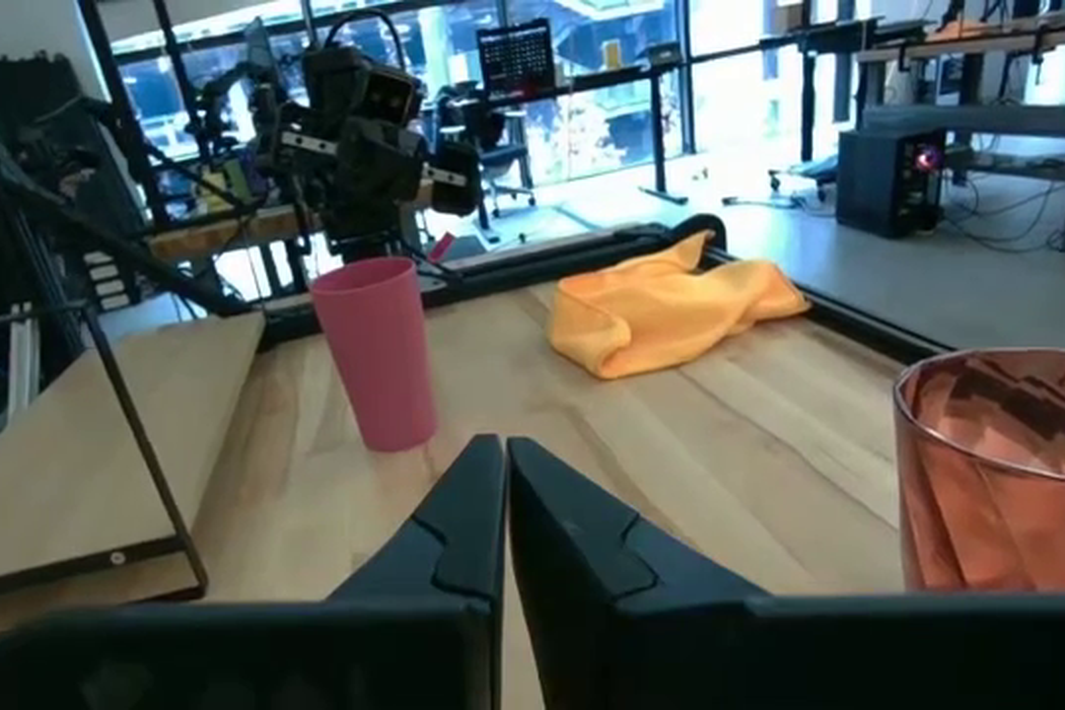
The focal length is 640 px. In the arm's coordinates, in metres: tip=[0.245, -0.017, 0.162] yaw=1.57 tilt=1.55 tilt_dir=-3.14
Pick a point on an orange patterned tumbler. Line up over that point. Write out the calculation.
Orange patterned tumbler: at (993, 405)
Where the gripper would land: below the picture
Error right in the picture ~ 0.184 m
Error up in the picture ~ 0.122 m
Picture right, in the arm's axes = (cos(yaw), sin(yaw)) = (cos(1.57), sin(1.57)) = (0.001, 1.000)
Picture up, in the arm's axes = (-sin(yaw), cos(yaw)) = (-1.000, 0.001)
Move = error right * picture right + error up * picture up = 0.184 * (0.001, 1.000) + 0.122 * (-1.000, 0.001) = (-0.122, 0.184) m
Goal = tip + move = (0.245, -0.017) + (-0.122, 0.184) = (0.123, 0.167) m
Length of the move = sqrt((-0.122)**2 + 0.184**2) = 0.221 m
Lined up before the move (within 0.02 m)? 0.221 >= 0.02, so no
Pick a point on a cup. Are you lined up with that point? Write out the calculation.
Cup: at (369, 308)
Where the gripper would land: below the picture
Error right in the picture ~ -0.079 m
Error up in the picture ~ 0.316 m
Picture right, in the arm's axes = (cos(yaw), sin(yaw)) = (cos(1.57), sin(1.57)) = (0.001, 1.000)
Picture up, in the arm's axes = (-sin(yaw), cos(yaw)) = (-1.000, 0.001)
Move = error right * picture right + error up * picture up = -0.079 * (0.001, 1.000) + 0.316 * (-1.000, 0.001) = (-0.316, -0.079) m
Goal = tip + move = (0.245, -0.017) + (-0.316, -0.079) = (-0.071, -0.096) m
Length of the move = sqrt((-0.316)**2 + (-0.079)**2) = 0.326 m
Lined up (within 0.02 m)? 0.326 >= 0.02, so no
